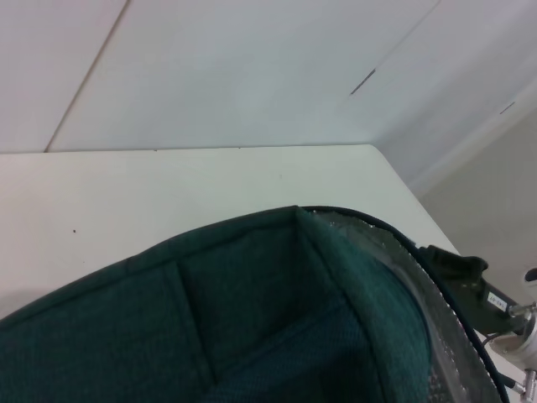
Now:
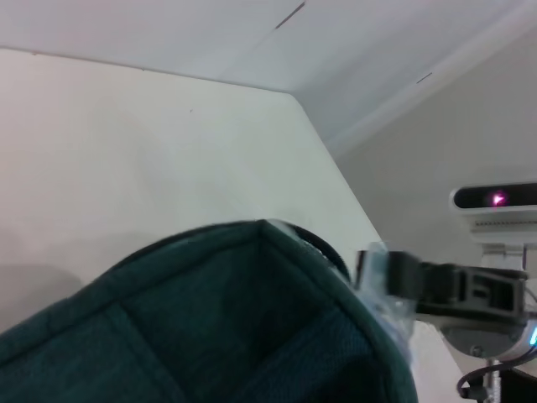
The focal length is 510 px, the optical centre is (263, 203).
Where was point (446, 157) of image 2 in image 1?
out of view
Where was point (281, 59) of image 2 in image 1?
[358, 117]
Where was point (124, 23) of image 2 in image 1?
[224, 113]
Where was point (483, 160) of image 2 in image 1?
out of view
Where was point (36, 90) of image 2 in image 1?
[160, 177]
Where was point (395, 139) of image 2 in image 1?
[484, 171]
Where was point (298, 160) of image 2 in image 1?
[383, 207]
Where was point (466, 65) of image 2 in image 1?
out of view
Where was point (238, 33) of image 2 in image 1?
[318, 104]
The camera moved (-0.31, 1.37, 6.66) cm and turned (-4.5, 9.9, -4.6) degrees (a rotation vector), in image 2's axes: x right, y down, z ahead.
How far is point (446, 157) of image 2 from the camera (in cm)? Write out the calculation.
Match in image 1: out of view, so can't triangulate
Estimated depth ≈ 144.9 cm
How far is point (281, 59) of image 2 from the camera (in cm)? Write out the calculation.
Match in image 1: (358, 117)
Lens distortion: small
Corrected for the turn = (358, 117) rotated by (4.5, -9.9, 4.6) degrees = (278, 81)
Parallax in y = 81 - 59 = 22 px
Pixels from centre = 81 - 203 = -122 px
Depth = (focal length * move down - pixels from centre * move ahead) / parallax = (510 * 1.37 - (-122) * 6.66) / 22 = (698.7 - (-812.52)) / 22 = 1511.22 / 22 = 68.7 cm
